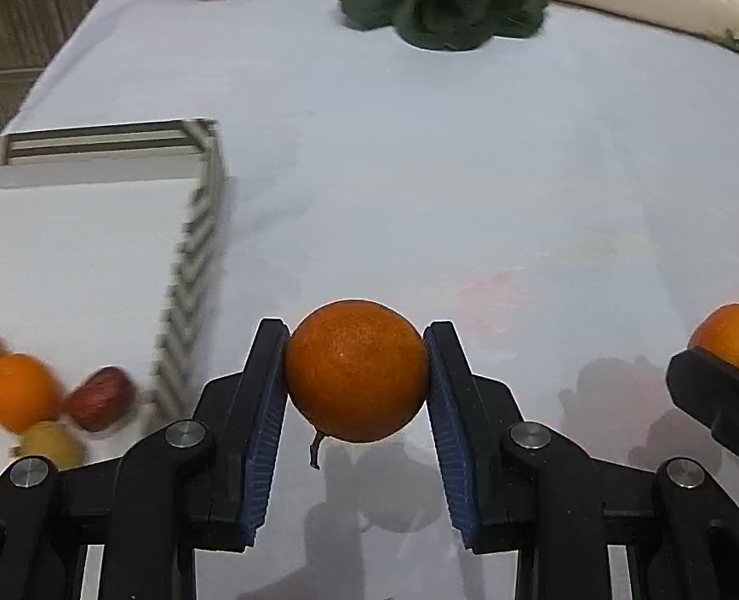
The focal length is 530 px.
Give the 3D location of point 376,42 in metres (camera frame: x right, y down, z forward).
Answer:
(0.006, -0.186, 0.349)

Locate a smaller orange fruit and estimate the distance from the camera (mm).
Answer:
(20, 392), 157 mm

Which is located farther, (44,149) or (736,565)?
(44,149)

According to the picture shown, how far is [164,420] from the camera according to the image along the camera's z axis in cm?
15.9

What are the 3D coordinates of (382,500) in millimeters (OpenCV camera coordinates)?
(5, 69, 172)

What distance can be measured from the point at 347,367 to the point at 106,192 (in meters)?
0.211

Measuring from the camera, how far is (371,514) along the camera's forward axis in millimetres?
169

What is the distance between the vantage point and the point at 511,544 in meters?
0.074

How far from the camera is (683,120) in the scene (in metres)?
0.309

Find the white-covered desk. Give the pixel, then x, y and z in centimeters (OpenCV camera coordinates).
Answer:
[574,186], at (11.1, -5.8, 26.4)

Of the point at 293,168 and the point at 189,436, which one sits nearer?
the point at 189,436

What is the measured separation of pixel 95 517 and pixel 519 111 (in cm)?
31.1

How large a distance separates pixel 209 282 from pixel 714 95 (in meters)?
0.396

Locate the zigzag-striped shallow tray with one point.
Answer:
[191, 271]

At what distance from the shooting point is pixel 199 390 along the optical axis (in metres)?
0.192

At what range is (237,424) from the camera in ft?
0.285

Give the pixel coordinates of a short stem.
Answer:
(315,453)

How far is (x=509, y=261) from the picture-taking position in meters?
0.234

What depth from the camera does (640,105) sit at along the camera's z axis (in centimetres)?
31.4

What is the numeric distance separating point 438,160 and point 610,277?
111 mm
